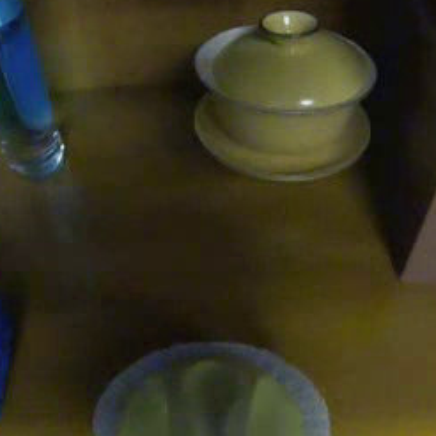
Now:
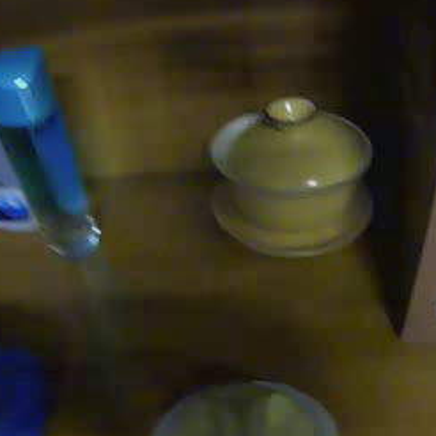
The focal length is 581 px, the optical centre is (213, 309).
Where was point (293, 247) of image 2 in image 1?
[282, 170]
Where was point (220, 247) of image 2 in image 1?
[200, 166]
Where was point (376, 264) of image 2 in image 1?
[373, 193]
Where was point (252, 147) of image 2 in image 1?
[242, 62]
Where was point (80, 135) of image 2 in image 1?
[47, 45]
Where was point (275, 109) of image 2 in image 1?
[271, 21]
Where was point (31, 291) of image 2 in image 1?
out of view
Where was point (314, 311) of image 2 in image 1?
[303, 244]
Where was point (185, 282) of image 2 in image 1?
[159, 208]
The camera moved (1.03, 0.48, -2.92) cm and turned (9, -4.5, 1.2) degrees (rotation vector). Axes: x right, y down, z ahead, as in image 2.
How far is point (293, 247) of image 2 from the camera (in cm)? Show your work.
Same point in image 1: (282, 170)
Lens distortion: too large to triangulate
Depth by eye ≈ 30.7 cm
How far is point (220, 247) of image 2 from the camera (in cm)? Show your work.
Same point in image 1: (200, 166)
Lens distortion: too large to triangulate
Depth by eye ≈ 32.8 cm
